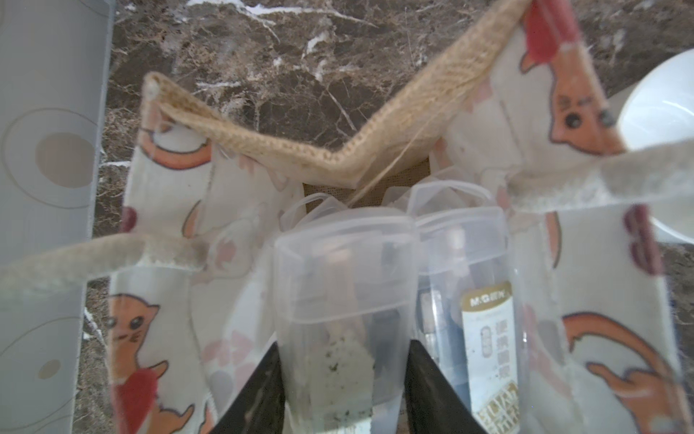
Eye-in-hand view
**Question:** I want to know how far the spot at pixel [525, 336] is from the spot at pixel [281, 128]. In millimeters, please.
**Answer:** That's roughly 220 mm.

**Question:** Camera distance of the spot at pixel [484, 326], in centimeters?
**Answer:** Looks like 9.4 cm.

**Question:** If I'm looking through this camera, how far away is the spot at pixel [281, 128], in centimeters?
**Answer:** That's 22.6 cm.

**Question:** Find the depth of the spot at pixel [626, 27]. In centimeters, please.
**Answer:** Roughly 18.7 cm.

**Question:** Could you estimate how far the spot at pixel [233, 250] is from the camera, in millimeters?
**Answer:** Around 125 mm.

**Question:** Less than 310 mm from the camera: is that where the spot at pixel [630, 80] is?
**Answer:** Yes

